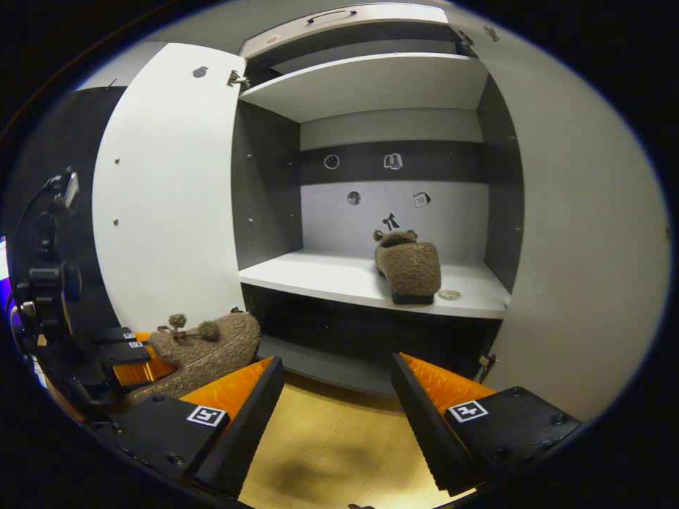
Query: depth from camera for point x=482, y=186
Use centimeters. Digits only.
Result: 44.2
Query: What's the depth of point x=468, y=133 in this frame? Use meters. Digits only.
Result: 0.416
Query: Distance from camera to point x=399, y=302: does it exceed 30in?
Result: nope
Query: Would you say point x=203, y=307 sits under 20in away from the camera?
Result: yep
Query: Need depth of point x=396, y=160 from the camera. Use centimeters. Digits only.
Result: 51.0
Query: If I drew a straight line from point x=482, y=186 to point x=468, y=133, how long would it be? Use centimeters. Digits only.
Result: 15.9
